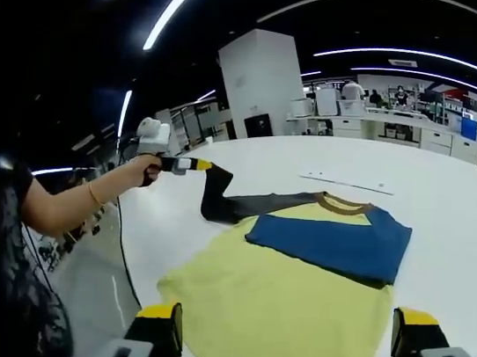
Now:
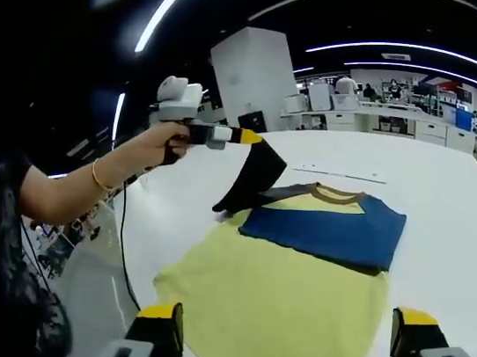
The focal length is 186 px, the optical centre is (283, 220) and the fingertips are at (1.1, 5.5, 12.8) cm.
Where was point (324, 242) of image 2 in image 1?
[330, 253]
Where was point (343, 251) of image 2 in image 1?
[349, 263]
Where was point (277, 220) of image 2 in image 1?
[284, 228]
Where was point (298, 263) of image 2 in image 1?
[304, 273]
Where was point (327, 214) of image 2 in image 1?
[334, 225]
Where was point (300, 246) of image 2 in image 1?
[306, 257]
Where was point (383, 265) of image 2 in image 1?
[388, 278]
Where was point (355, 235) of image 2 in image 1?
[361, 247]
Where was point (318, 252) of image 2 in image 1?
[324, 264]
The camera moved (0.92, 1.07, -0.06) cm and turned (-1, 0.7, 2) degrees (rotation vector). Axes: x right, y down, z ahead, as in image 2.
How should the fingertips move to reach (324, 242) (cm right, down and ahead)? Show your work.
In image 1: (330, 253)
Lens distortion: small
Corrected for the turn = (330, 253) rotated by (1, -0.7, -2) degrees = (329, 248)
Shift in y = 248 - 242 = 6 px, too small to triangulate
Depth: about 30.0 cm
Right of the camera = (x - centre x) * depth / focal length = (324 - 283) * 30.0 / 186 = 6.6 cm
Down from the camera = (y - centre y) * depth / focal length = (242 - 220) * 30.0 / 186 = 3.5 cm
From the fingertips = (right, down, depth) - fingertips = (6.6, 3.5, 30.0) - (1.1, 5.5, 12.8) = (5.5, -2.0, 17.2) cm
If I closed now, would that point be between the fingertips? no
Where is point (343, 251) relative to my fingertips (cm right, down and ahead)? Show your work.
In image 1: (349, 263)
Lens distortion: small
Corrected for the turn = (349, 263) rotated by (1, -0.7, -2) degrees = (348, 257)
Shift in y = 257 - 251 = 6 px, too small to triangulate
Depth: about 27.4 cm
Right of the camera: about 9.3 cm
Down from the camera: about 4.8 cm
From the fingertips = (right, down, depth) - fingertips = (9.3, 4.8, 27.4) - (1.1, 5.5, 12.8) = (8.2, -0.7, 14.6) cm
If I closed now, would that point be between the fingertips? no
